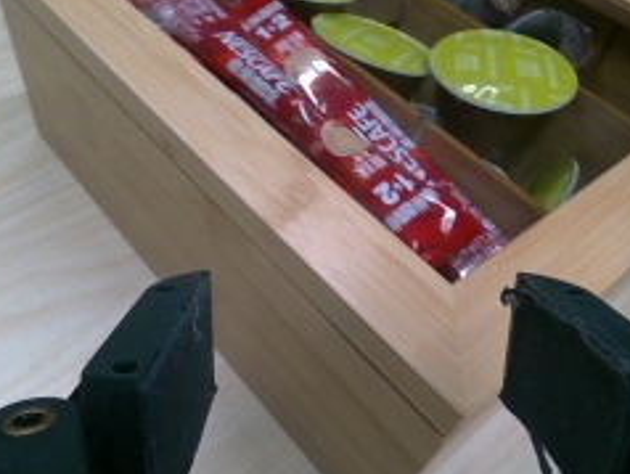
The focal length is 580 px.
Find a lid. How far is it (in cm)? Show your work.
Location: (496, 67)
Edge pixels: (432, 71), (575, 71)
Size in pixels = 575 - 432 = 143 px
True size ~ 5.3 cm
Distance = focal length * true size / size in pixels = 580 * 5.3 / 143 = 21.5 cm
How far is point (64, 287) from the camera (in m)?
0.221
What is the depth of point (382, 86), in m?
0.198
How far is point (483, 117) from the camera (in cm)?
20.0
